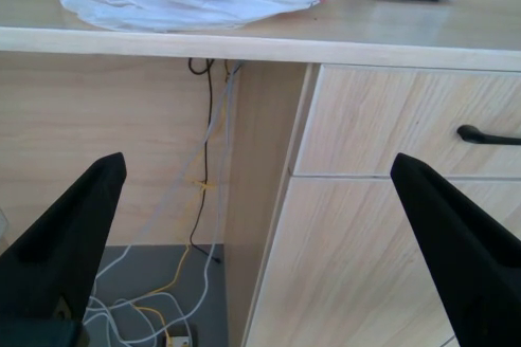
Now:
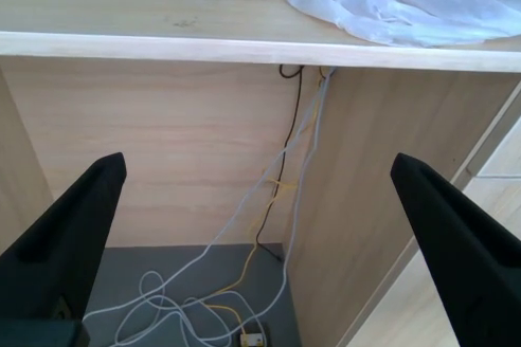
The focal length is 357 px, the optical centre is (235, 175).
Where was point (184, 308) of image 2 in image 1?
[112, 309]
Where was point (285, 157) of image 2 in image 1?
[207, 155]
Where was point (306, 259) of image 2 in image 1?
[230, 261]
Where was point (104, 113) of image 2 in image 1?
[12, 110]
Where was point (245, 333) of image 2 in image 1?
[169, 336]
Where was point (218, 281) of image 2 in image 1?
[151, 283]
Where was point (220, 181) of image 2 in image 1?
[148, 180]
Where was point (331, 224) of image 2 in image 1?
[239, 226]
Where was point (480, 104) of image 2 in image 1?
[292, 97]
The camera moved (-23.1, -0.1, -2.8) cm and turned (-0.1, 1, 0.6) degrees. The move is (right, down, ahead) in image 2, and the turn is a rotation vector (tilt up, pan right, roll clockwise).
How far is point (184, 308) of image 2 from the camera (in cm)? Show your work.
In image 1: (112, 309)
Lens distortion: small
Corrected for the turn = (112, 309) rotated by (0.1, -1, -0.6) degrees = (106, 310)
Parallax in x = 106 - 184 = -78 px
Pixels from centre = 106 - 235 = -129 px
Depth = (focal length * move right - pixels from centre * move ahead) / parallax = (357 * (-23.1) - (-129) * (-2.8)) / (-78) = (-8246.7 - 361.2) / (-78) = -8607.9 / (-78) = 110.4 cm
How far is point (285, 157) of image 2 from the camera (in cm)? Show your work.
In image 1: (207, 155)
Lens distortion: small
Corrected for the turn = (207, 155) rotated by (0.1, -1, -0.6) degrees = (201, 155)
Parallax in x = 201 - 285 = -84 px
Pixels from centre = 201 - 235 = -34 px
Depth = (focal length * move right - pixels from centre * move ahead) / parallax = (357 * (-23.1) - (-34) * (-2.8)) / (-84) = (-8246.7 - 95.2) / (-84) = -8341.9 / (-84) = 99.3 cm
